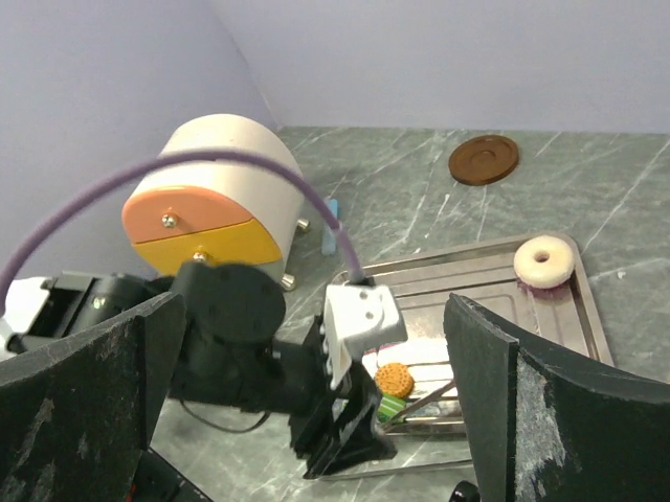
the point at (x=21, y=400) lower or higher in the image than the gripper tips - lower
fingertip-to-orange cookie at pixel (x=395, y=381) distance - 17.0 inches
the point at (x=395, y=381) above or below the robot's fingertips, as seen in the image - below
